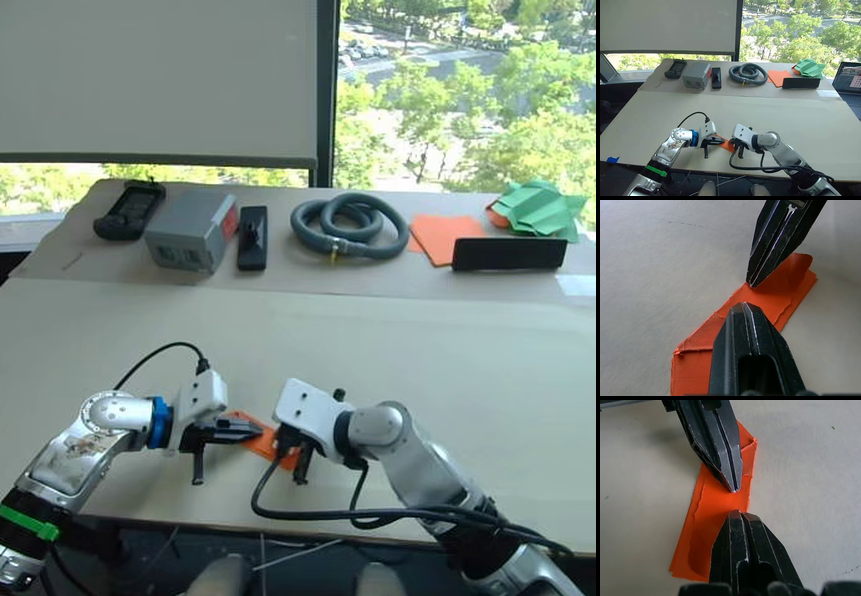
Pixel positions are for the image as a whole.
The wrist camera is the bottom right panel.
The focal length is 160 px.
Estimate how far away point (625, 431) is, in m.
0.138
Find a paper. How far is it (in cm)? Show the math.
Pixel: (718, 510)
Endpoints: (692, 494), (746, 511)
Apparent size = √((746 − 692)² + (511 − 494)²) = 57 px
Physical size ≈ 4.1 cm
Distance = focal length × physical size ÷ apparent size = 160 × 4.1 ÷ 57 = 11.5 cm
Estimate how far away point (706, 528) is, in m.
0.104
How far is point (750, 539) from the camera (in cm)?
6.8
